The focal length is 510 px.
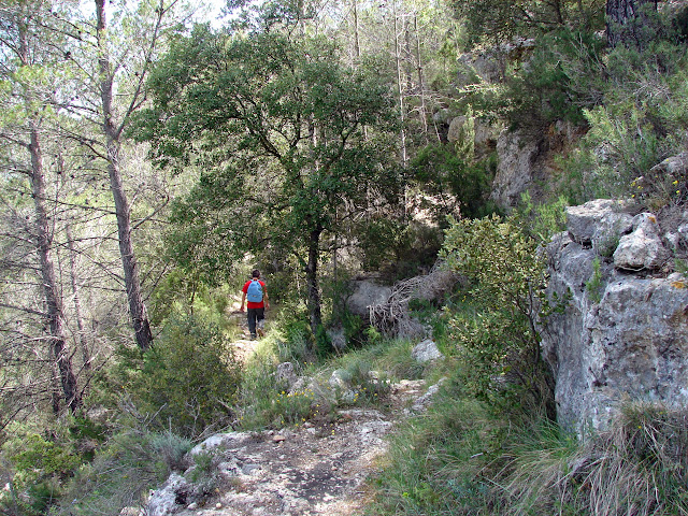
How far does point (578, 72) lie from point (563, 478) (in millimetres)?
6585

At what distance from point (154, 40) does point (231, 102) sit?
272 centimetres

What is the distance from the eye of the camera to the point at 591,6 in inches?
379

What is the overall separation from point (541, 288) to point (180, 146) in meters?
8.58

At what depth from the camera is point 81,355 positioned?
46.5ft

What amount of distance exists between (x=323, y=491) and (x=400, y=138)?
30.3ft

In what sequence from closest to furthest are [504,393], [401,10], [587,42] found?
[504,393] < [587,42] < [401,10]

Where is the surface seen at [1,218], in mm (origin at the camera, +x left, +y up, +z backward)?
(7603, 871, -11320)

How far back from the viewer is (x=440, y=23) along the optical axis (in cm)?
1928

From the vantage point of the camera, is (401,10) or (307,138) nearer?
(307,138)

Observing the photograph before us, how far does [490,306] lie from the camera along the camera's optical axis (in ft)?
13.4

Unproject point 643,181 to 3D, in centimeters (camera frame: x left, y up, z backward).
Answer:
(-222, 57, -377)

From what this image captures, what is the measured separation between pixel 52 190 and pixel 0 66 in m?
2.78

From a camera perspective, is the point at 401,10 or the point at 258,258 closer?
the point at 258,258

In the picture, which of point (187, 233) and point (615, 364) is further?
point (187, 233)

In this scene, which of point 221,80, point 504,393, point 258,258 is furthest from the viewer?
point 258,258

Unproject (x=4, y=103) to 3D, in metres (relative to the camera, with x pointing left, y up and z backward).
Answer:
(6.46, 2.94, -9.71)

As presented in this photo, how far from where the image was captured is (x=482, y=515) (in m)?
3.12

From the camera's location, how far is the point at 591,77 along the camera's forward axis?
7539mm

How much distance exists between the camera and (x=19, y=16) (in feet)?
33.8

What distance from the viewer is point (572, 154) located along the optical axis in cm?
772

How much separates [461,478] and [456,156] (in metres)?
8.69

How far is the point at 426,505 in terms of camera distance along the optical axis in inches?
133
